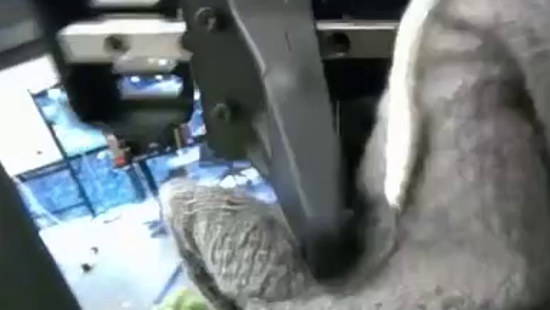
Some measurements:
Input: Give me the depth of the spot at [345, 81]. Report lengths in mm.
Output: 134 mm
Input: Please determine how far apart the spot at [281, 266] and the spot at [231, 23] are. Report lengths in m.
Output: 0.06 m
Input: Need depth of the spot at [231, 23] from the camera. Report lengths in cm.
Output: 12 cm
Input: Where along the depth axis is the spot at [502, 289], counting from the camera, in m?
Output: 0.07 m
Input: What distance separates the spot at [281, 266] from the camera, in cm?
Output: 9 cm
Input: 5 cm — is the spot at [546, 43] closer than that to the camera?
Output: no
